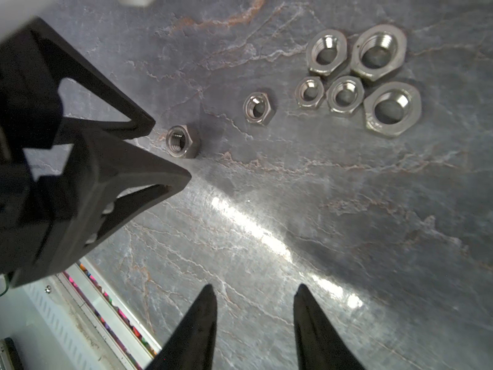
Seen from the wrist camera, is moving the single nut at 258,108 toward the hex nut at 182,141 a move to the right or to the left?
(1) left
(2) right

(1)

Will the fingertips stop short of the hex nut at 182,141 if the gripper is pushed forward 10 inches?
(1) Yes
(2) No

(2)

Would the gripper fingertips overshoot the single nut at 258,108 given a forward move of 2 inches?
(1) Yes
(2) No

(2)

